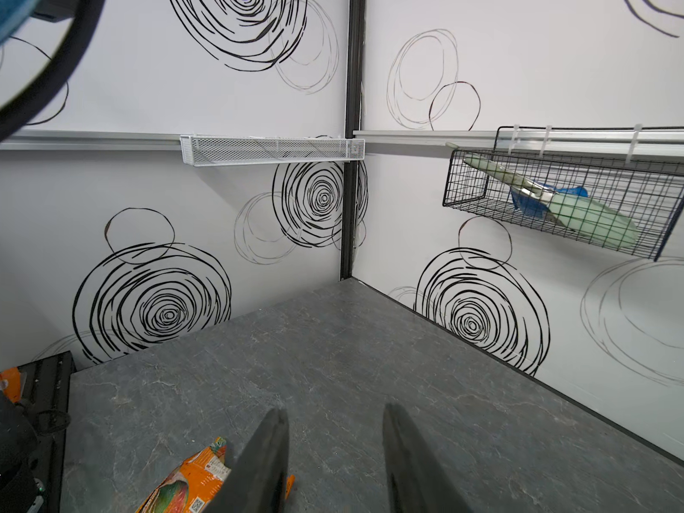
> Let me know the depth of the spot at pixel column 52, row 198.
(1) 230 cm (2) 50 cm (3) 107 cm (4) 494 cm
(2)
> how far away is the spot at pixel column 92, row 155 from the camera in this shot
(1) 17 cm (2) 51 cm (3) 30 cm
(2)
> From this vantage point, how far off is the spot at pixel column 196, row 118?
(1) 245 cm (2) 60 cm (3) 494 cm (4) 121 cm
(2)
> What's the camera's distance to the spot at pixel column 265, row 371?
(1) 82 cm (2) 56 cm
(2)
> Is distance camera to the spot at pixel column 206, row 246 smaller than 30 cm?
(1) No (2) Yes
(1)
